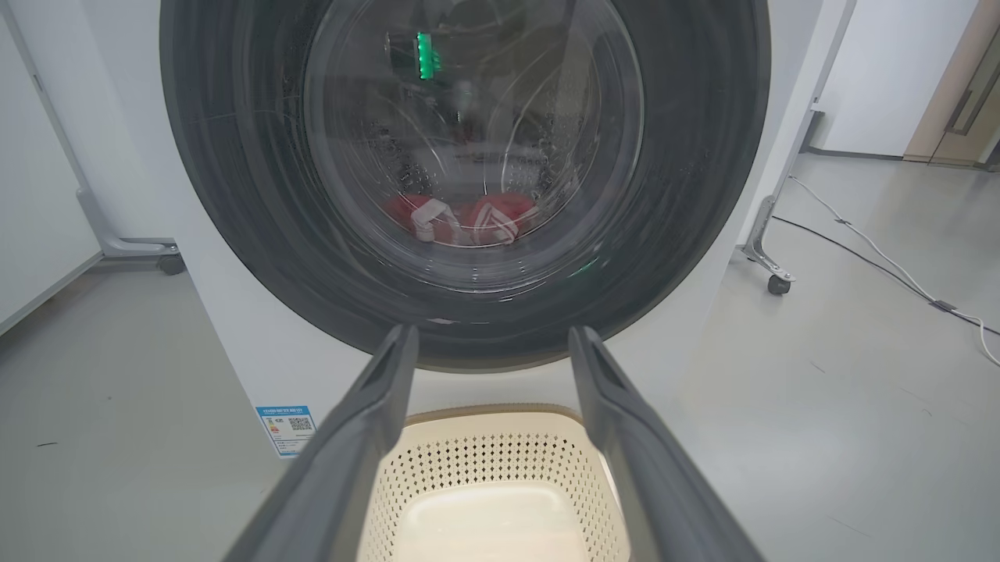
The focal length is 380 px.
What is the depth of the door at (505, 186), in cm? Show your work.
Physical span ≈ 44.5 cm
Edges: (193, 186), (741, 186)
Span in the image = 741 − 193 = 548 px
Depth = focal length × physical span / span in the image = 380 × 44.5 / 548 = 30.9 cm
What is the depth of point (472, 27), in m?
0.33
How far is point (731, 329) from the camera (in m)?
0.91
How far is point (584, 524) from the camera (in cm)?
47.7
